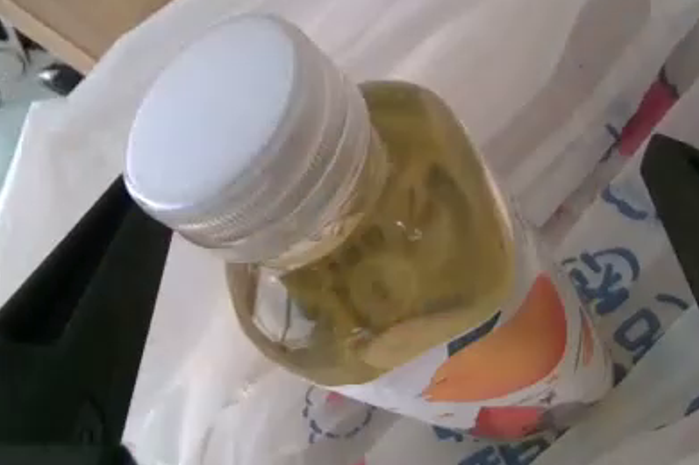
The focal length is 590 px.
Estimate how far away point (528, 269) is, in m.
0.125
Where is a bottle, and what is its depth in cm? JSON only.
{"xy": [306, 172], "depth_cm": 8.7}
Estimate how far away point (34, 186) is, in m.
0.168
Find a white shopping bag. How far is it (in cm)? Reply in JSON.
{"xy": [617, 4], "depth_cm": 25.8}
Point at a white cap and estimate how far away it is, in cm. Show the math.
Pixel: (247, 147)
Endpoints: (188, 236), (312, 44)
Apparent span = √((312 − 188)² + (236 − 44)²) = 229 px
Real span ≈ 3.4 cm
Distance from the camera = focal length × real span / apparent span = 590 × 3.4 / 229 = 8.8 cm
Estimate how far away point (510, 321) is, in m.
0.123
